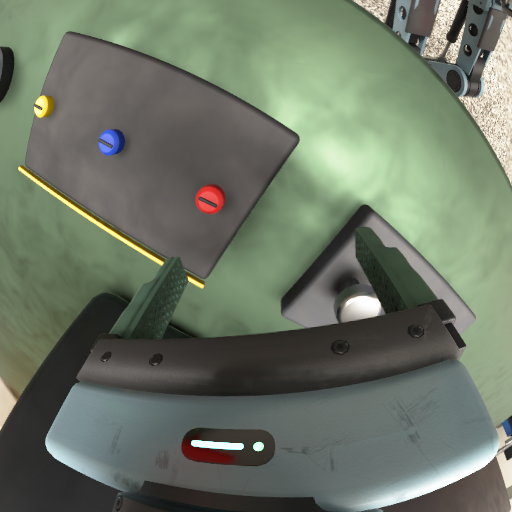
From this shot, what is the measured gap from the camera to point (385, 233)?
0.557 ft

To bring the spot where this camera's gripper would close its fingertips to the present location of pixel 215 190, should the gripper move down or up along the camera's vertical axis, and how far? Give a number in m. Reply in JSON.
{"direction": "up", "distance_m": 0.044}

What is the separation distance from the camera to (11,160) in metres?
0.176

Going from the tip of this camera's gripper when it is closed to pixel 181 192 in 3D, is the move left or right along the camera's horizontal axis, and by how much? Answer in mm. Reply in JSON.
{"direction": "left", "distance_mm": 61}

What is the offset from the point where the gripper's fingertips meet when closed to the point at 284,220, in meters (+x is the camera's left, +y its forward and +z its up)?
(-0.017, 0.046, 0.029)

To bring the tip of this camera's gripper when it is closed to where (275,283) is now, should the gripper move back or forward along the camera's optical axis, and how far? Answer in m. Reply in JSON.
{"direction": "forward", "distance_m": 0.076}

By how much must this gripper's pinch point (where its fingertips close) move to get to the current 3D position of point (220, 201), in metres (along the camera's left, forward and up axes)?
(0.030, 0.011, 0.037)

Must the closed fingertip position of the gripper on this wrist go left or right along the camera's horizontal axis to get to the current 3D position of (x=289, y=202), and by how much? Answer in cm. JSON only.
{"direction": "right", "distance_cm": 2.0}

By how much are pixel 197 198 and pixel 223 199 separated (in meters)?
0.018

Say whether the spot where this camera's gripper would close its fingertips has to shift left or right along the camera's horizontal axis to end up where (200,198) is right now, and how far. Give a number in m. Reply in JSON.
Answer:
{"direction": "left", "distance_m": 0.044}

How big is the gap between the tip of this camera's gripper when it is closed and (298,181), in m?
0.069

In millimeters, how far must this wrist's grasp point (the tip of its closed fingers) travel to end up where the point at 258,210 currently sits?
57

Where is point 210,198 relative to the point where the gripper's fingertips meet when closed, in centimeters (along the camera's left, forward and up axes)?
(3.7, 0.9, 3.9)

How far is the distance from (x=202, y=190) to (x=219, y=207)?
1.7 cm

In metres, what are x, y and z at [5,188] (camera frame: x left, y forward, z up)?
(0.319, 0.193, 0.086)

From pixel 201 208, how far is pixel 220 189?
0.061 ft

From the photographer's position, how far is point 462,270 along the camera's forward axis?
0.683 feet

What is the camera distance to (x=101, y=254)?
0.228 metres

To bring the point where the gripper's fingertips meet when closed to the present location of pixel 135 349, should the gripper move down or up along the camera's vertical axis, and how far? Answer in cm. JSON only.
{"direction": "down", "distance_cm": 2.9}

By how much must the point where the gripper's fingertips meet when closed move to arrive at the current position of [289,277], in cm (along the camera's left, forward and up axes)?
(-2.4, 7.2, -2.0)
